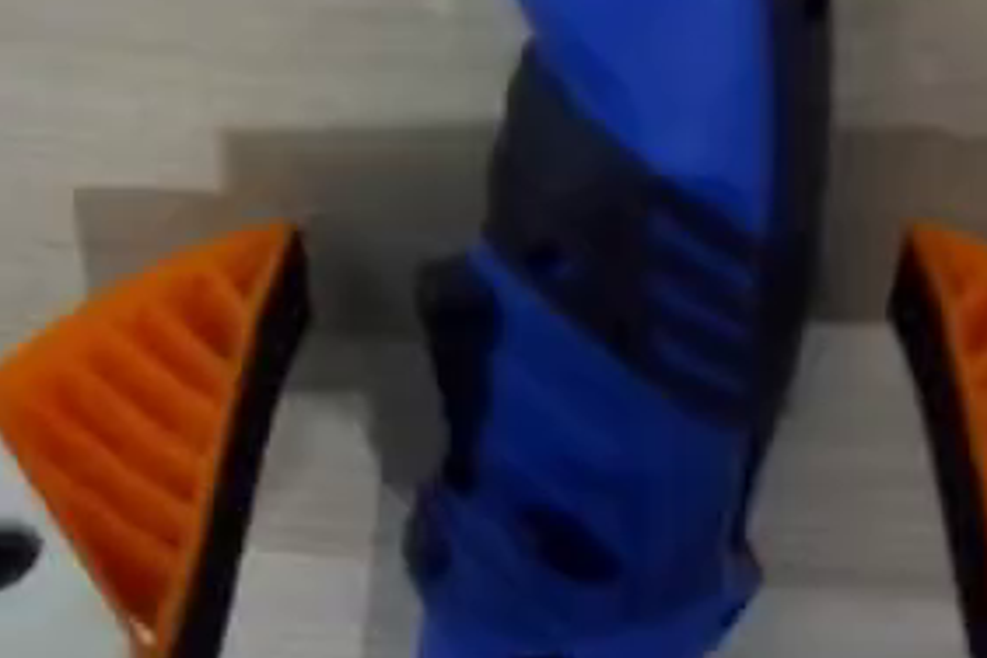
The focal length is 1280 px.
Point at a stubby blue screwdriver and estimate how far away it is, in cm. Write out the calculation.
Location: (621, 320)
Endpoints: (429, 334), (788, 394)
Size in the image = sqrt((788 - 429)**2 + (394 - 334)**2) = 364 px
Real size ~ 5.3 cm
Distance = focal length * real size / size in the image = 1280 * 5.3 / 364 = 18.6 cm
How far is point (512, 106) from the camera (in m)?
0.18
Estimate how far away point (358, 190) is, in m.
0.20
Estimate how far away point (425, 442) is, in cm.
22.5
